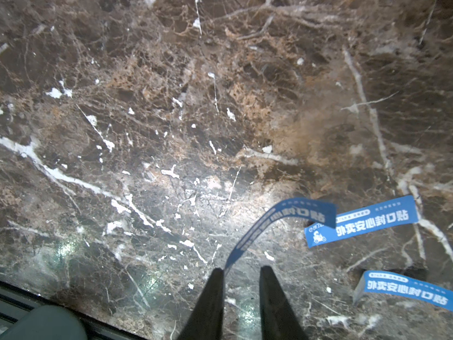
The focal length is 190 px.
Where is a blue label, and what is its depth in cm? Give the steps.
Pixel: (388, 214)
Endpoints: (358, 209), (363, 233)
Apparent size = √((363 − 358)² + (233 − 209)²) = 25 px
Real size ≈ 1.9 cm
Distance from the camera = focal length × real size / apparent size = 190 × 1.9 / 25 = 14.4 cm
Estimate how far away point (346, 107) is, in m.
0.128
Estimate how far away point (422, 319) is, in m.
0.157
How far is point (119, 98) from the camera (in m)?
0.149
